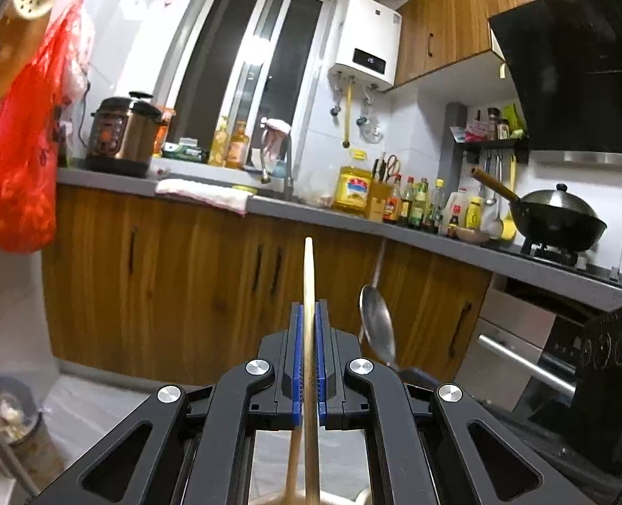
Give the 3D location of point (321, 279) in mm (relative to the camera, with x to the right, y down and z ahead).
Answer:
(36, 93, 974)

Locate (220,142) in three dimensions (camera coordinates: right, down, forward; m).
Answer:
(-0.448, -0.540, 1.292)

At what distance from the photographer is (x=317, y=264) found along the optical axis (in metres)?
0.957

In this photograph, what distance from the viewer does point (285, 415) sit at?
0.065m

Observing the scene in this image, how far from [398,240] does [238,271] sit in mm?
519

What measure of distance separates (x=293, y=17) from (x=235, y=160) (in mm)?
1029

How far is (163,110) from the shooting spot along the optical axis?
121.4 cm

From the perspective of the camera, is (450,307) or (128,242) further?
(128,242)

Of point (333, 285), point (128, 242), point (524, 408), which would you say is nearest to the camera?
point (524, 408)

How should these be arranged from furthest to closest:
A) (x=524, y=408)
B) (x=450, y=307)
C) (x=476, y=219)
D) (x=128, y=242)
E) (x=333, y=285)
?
(x=476, y=219)
(x=333, y=285)
(x=128, y=242)
(x=450, y=307)
(x=524, y=408)

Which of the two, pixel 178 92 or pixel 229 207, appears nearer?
pixel 229 207

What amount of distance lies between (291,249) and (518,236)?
955 millimetres

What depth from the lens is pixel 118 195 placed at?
70.1 cm

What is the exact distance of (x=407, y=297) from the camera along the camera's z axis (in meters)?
0.856

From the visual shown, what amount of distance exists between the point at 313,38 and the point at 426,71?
2.605 feet

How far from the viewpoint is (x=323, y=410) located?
6.7 cm

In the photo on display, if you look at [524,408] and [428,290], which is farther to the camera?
[428,290]

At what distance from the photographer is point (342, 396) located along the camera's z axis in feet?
0.237

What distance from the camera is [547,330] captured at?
1.337ft

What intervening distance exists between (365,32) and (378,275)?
4.187ft

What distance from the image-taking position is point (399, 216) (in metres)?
1.252

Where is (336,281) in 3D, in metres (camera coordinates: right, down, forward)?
(0.087, 0.102, 0.994)

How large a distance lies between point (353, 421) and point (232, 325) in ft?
2.970
